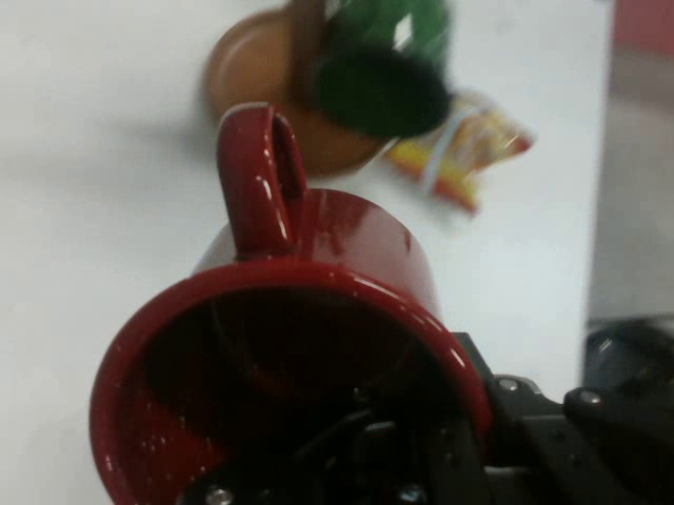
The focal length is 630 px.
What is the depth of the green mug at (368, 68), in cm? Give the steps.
True size ≈ 7.7 cm
Edge pixels: (315, 68), (444, 68)
Apparent size = 444 − 315 = 129 px
Depth = focal length × true size / apparent size = 630 × 7.7 / 129 = 37.6 cm
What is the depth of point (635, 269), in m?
1.08
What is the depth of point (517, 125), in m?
0.51
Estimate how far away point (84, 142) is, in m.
0.47
